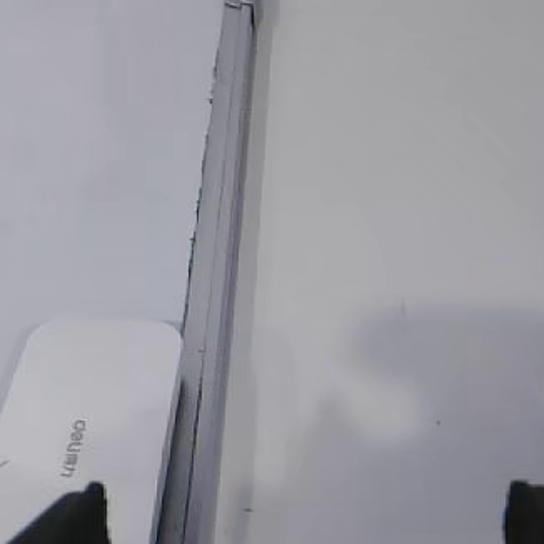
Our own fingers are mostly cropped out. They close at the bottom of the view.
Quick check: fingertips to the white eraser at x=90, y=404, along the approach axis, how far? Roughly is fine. 18 centimetres.
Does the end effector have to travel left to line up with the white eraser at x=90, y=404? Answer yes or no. Yes.
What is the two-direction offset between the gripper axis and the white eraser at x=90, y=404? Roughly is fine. Left: 8 centimetres, down: 6 centimetres.
